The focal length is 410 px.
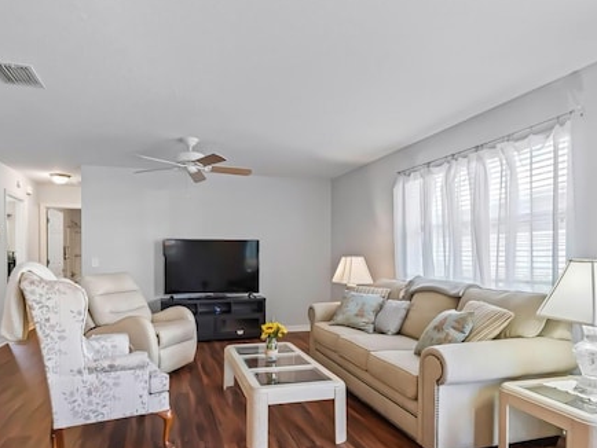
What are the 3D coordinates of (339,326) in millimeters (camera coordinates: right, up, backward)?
(390, -1019, -3999)

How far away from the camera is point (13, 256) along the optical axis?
227 inches

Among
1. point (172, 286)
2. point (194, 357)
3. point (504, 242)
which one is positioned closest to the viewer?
point (504, 242)

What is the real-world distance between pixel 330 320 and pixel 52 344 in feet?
8.93

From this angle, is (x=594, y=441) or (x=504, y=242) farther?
(x=504, y=242)

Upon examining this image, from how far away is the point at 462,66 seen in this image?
277cm

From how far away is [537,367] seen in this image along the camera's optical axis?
2.45 meters

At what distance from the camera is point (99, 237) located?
538 centimetres

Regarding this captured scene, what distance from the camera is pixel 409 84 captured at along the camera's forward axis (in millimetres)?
3037

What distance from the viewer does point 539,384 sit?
2.27m

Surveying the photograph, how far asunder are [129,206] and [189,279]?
1.27 m

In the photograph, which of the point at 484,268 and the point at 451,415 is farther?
the point at 484,268

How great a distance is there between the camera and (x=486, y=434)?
93.8 inches

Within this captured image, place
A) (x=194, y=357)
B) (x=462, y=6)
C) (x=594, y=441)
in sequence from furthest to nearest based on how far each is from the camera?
(x=194, y=357), (x=462, y=6), (x=594, y=441)

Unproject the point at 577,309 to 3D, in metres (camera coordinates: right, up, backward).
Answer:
(1.35, -0.43, -2.05)

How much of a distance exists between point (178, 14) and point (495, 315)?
8.24ft

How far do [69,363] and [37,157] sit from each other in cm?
368

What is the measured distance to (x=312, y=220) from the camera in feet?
21.3

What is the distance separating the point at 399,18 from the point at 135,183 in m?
4.38

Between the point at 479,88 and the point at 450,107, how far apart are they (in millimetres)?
388

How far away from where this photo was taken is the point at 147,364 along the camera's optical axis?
238 centimetres

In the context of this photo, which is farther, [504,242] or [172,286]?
[172,286]

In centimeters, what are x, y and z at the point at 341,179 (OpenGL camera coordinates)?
(62, 63, -625)
